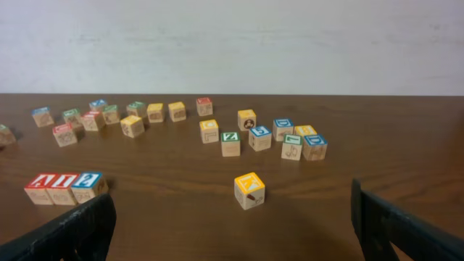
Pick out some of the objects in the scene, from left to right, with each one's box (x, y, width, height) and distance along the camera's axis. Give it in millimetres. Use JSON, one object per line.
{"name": "wooden alphabet block", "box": [24, 173, 34, 32], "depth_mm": 301}
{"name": "wooden alphabet block", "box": [32, 107, 22, 21], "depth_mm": 489}
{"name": "wooden alphabet block", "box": [46, 173, 32, 32], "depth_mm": 300}
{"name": "wooden alphabet block", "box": [53, 123, 25, 24], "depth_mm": 424}
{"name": "wooden alphabet block", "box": [71, 172, 37, 32], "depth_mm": 302}
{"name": "wooden alphabet block", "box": [81, 111, 25, 20], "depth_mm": 466}
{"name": "wooden alphabet block", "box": [89, 99, 18, 13], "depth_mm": 514}
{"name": "wooden alphabet block", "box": [102, 104, 18, 21], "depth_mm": 490}
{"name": "wooden alphabet block", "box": [120, 115, 25, 23], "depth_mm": 440}
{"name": "wooden alphabet block", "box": [147, 103, 18, 20], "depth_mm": 488}
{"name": "wooden alphabet block", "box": [168, 102, 18, 20], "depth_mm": 490}
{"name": "wooden alphabet block", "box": [196, 97, 17, 19], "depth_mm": 509}
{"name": "wooden alphabet block", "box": [199, 120, 20, 24], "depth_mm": 422}
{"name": "wooden alphabet block", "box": [221, 132, 20, 25], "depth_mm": 386}
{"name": "wooden alphabet block", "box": [234, 173, 31, 37], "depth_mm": 291}
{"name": "wooden alphabet block", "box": [238, 109, 19, 22], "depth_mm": 451}
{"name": "wooden alphabet block", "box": [249, 126, 23, 26], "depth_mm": 393}
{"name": "wooden alphabet block", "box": [273, 118, 21, 23], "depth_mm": 416}
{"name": "wooden alphabet block", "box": [281, 134, 22, 27], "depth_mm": 372}
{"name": "wooden alphabet block", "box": [302, 134, 26, 27], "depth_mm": 368}

